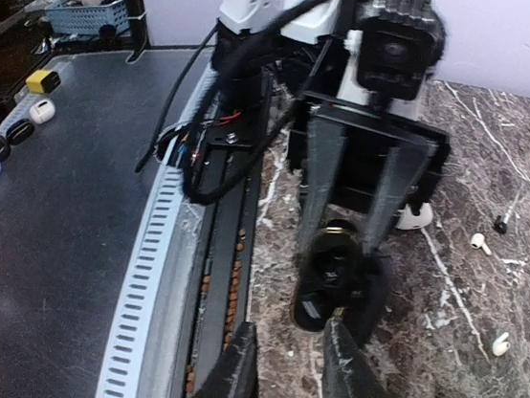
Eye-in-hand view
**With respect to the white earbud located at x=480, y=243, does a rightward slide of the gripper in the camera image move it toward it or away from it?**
toward it

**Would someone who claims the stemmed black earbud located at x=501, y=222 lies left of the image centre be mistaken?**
yes

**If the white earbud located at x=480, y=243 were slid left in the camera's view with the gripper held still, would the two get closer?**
yes

